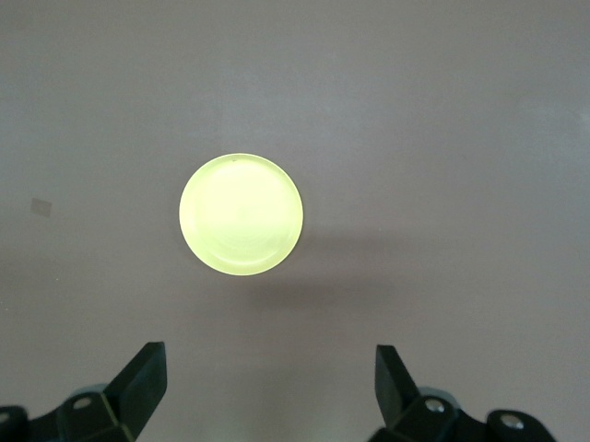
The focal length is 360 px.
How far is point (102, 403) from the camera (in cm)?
10.9
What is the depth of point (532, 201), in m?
0.559
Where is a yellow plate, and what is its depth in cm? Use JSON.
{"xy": [241, 212], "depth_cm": 55.4}
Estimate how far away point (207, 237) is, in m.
0.557
